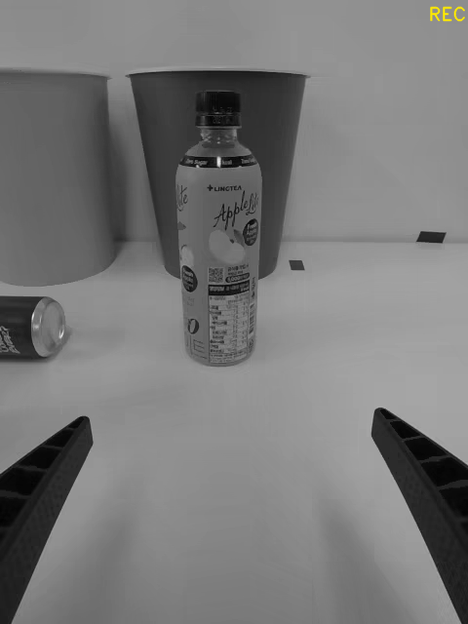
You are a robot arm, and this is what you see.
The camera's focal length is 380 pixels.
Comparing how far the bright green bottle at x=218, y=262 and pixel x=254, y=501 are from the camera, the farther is the bright green bottle at x=218, y=262.
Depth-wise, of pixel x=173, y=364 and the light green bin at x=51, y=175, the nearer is pixel x=173, y=364.
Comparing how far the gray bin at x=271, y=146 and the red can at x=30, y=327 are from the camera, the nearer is the red can.
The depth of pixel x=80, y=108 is 0.401 m.
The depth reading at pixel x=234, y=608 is 0.174 m.
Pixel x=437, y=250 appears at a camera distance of 0.605 m.
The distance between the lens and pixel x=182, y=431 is 0.268 m.
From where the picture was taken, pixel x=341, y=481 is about 0.233 m away.
